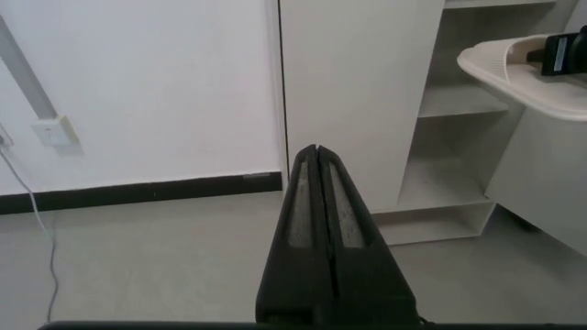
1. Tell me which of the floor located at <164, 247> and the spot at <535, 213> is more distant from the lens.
The floor located at <164, 247>
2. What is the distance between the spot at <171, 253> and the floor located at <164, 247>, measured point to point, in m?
~0.027 m
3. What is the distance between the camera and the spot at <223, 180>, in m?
~0.887 m
